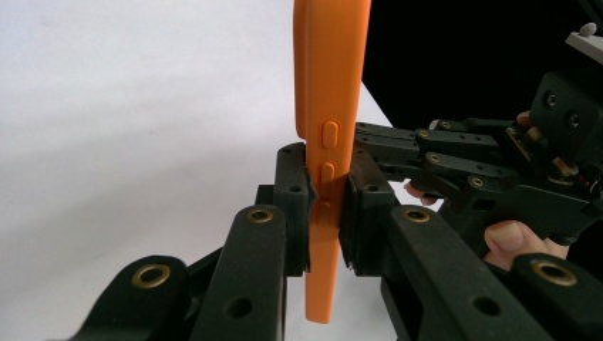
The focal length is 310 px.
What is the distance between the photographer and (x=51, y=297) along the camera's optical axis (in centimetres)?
14.5

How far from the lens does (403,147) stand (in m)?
0.159

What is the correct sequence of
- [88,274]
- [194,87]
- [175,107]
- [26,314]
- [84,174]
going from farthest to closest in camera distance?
[194,87], [175,107], [84,174], [88,274], [26,314]

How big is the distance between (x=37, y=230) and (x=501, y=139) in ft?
0.833

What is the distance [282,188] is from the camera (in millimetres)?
83

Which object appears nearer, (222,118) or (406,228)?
(406,228)

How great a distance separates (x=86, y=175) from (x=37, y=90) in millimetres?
60

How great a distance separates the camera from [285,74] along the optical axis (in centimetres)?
37.7

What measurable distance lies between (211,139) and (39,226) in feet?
0.417

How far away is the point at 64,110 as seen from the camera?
0.614ft

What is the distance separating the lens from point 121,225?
0.180m

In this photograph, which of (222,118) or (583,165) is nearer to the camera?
(583,165)

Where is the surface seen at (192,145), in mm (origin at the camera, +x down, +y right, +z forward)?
(-20, -84, 239)

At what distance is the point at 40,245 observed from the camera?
0.496 ft

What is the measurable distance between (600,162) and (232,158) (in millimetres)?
231

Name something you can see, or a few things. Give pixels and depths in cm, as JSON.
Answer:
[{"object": "button strip", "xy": [329, 171], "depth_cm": 9.0}]

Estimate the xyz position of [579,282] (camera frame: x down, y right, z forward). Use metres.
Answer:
(0.020, 0.050, 0.055)

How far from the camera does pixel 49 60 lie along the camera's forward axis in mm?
194
